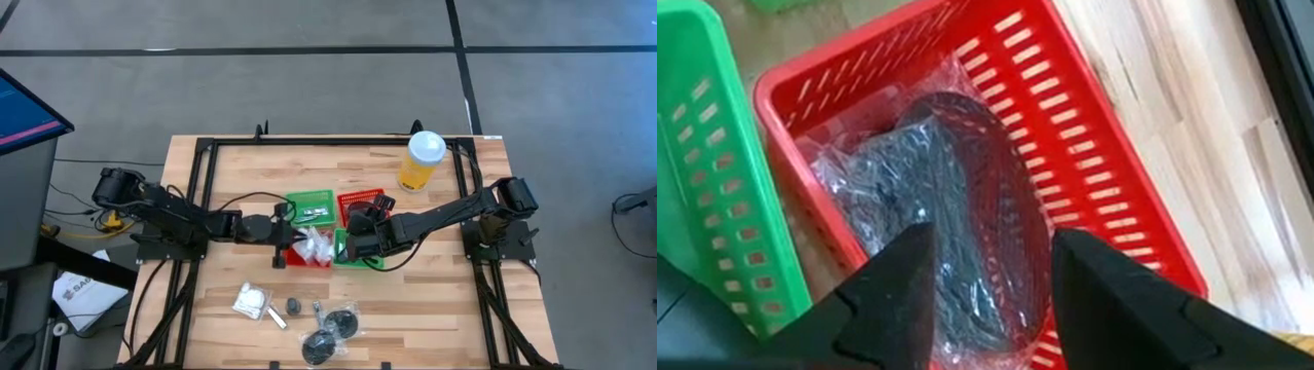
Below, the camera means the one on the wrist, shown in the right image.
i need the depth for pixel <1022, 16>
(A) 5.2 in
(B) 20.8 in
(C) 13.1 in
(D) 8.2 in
D

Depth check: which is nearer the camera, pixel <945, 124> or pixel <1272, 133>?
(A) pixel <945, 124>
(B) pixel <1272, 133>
A

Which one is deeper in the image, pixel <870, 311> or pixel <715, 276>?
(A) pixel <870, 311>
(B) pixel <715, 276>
B

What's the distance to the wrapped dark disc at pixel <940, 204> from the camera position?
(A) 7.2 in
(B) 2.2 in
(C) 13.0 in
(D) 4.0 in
A

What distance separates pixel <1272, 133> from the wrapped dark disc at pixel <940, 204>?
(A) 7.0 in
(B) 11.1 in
B

